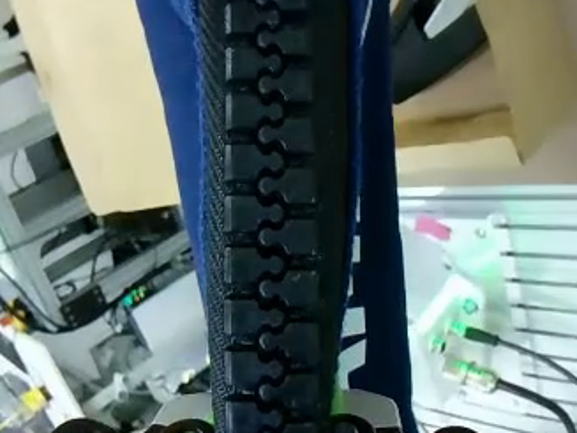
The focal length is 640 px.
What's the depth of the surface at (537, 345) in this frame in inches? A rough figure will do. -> 24
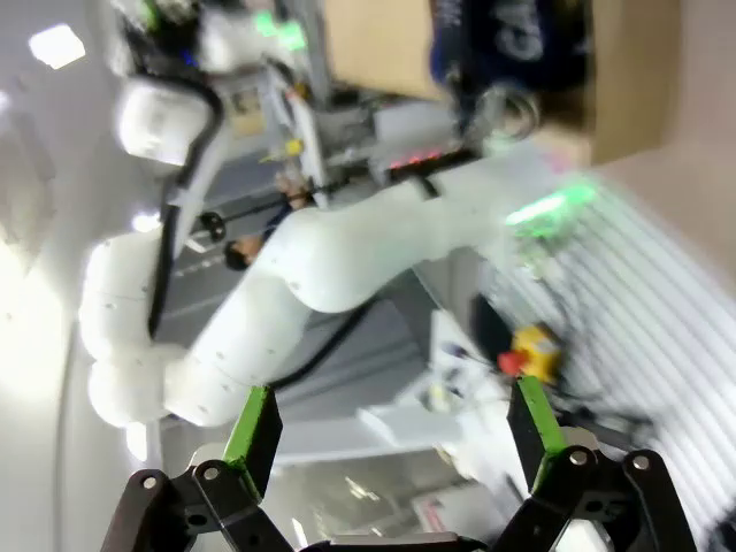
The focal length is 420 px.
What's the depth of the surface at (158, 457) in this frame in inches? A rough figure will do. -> 110
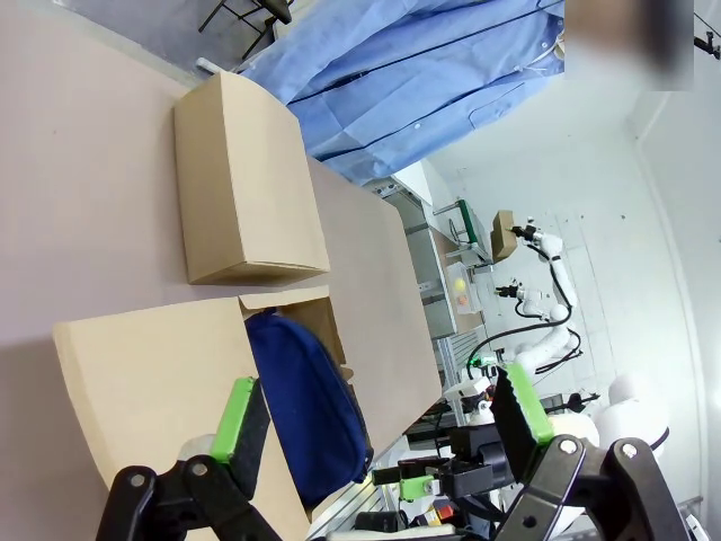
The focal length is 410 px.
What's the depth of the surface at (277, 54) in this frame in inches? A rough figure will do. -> 24
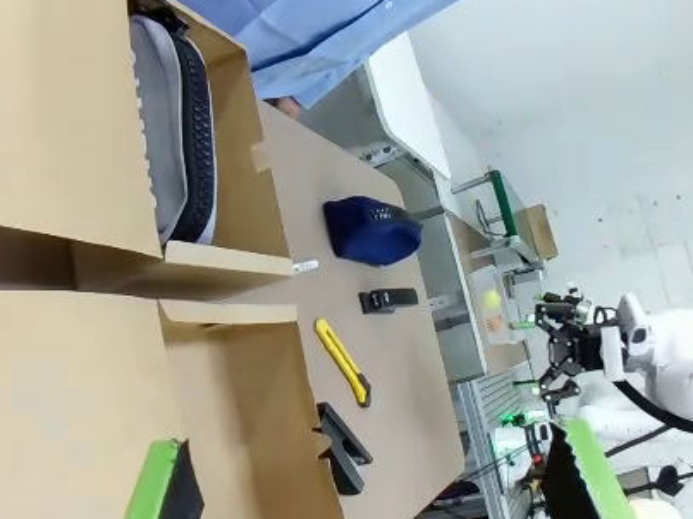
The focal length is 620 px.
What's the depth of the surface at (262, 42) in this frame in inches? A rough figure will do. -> 29
